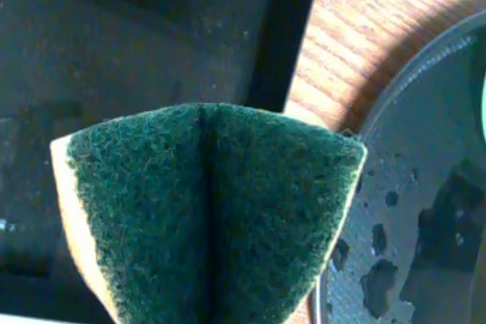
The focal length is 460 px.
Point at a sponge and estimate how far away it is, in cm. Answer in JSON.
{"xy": [206, 188], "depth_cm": 8.2}
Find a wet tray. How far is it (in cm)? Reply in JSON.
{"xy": [47, 28], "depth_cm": 23.3}
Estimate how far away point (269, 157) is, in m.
0.079
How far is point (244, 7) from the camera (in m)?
0.264
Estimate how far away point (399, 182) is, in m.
0.312
